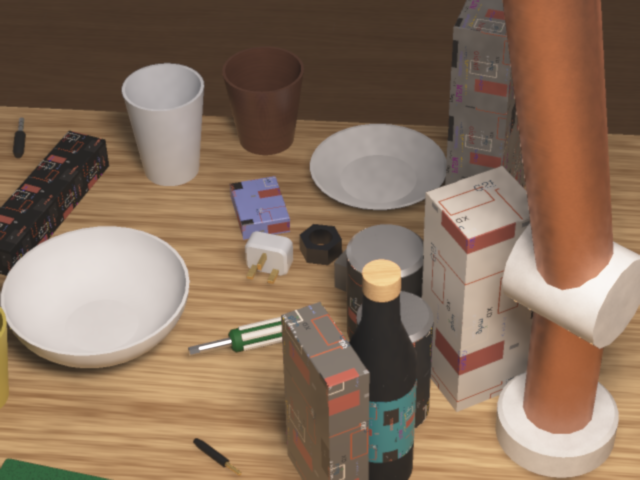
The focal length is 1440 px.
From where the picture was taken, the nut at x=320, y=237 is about 148 cm away.
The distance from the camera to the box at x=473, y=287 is 121 cm.
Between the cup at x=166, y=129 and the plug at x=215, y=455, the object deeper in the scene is the cup.
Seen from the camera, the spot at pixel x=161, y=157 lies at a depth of 153 cm.
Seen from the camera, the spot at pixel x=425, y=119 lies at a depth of 298 cm.
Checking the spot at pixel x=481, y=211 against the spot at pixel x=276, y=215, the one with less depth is the spot at pixel x=481, y=211.
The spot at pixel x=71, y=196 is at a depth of 152 cm.
